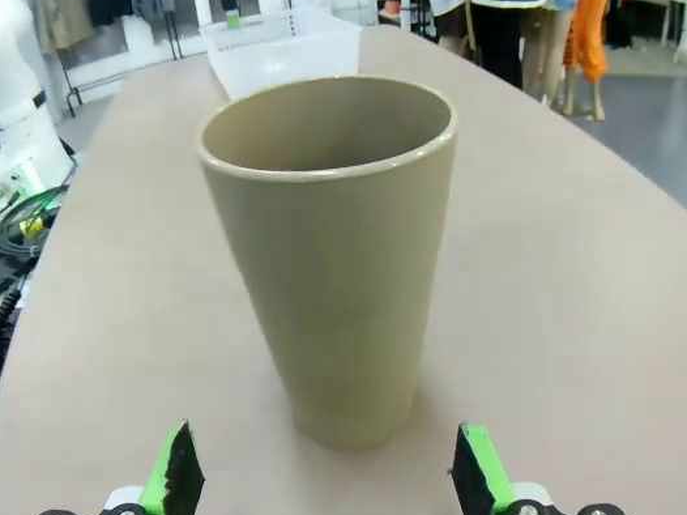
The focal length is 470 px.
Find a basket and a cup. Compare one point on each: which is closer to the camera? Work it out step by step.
Basket: at (299, 43), depth ≈ 55.9 cm
Cup: at (337, 264), depth ≈ 14.0 cm
Compare the depths: 14.0 < 55.9
Closer: cup
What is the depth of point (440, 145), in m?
0.128
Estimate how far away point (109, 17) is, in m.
3.025
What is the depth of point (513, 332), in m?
0.276
